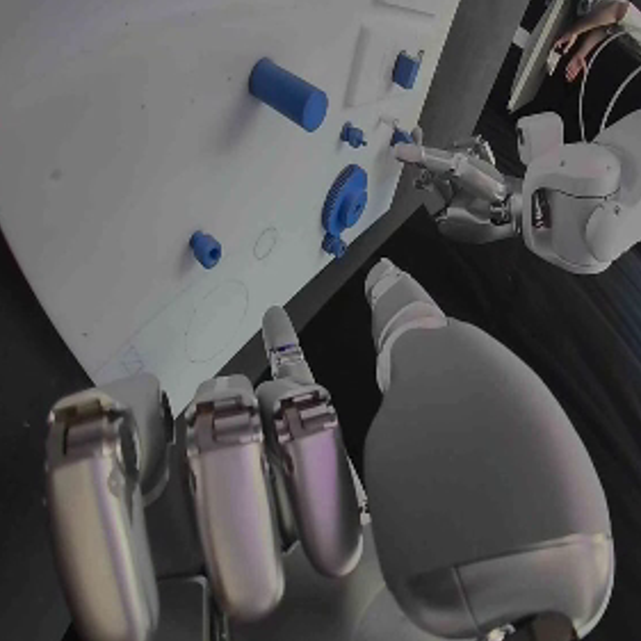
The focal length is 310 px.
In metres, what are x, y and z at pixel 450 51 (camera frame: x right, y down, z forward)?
(0.148, -0.274, 0.304)

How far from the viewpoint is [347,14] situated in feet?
0.515

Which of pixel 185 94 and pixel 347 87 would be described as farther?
pixel 347 87

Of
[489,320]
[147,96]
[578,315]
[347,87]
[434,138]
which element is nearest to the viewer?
[147,96]

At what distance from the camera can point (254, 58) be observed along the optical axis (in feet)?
0.410

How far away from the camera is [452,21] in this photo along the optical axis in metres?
0.261

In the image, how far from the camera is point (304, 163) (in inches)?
8.50

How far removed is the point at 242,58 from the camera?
0.395ft

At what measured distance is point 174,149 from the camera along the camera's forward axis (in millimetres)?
119

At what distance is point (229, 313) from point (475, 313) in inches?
34.94

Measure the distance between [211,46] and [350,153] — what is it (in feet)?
0.583

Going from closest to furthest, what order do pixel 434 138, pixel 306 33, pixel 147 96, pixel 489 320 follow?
pixel 147 96 < pixel 306 33 < pixel 434 138 < pixel 489 320

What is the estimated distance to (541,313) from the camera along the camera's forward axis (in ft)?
3.317

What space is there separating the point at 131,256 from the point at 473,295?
102.2 cm

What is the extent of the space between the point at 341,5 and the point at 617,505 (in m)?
1.297

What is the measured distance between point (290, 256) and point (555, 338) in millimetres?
1169

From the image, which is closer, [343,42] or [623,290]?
[343,42]

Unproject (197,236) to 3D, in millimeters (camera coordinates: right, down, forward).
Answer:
(-65, -35, 153)

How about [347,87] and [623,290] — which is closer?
[347,87]

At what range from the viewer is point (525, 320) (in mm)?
966

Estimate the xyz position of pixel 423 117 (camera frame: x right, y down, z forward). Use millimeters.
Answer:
(126, -216, 353)

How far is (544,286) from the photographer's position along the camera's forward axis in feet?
3.633

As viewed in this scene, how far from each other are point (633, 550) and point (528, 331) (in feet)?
2.549
